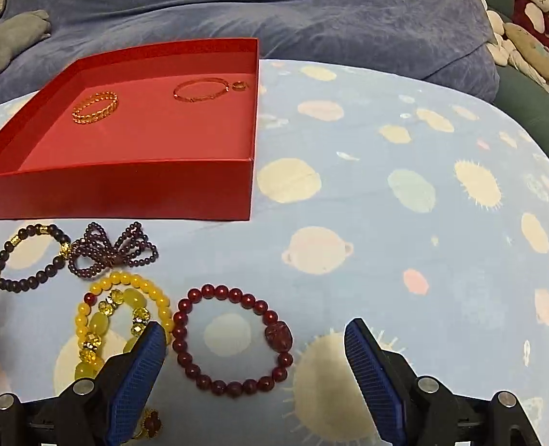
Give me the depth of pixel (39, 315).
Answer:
~13.6 cm
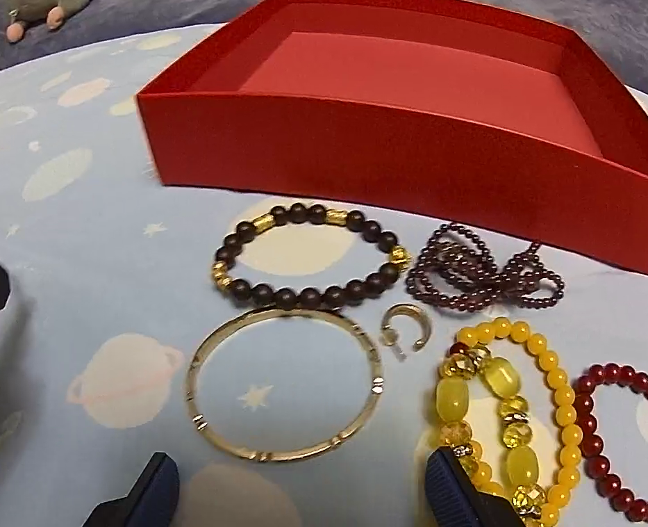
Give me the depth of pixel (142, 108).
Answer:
~16.4 cm
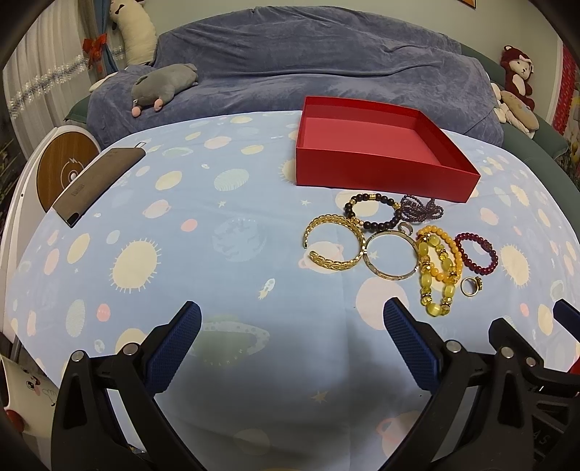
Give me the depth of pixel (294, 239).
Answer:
~20.8 cm
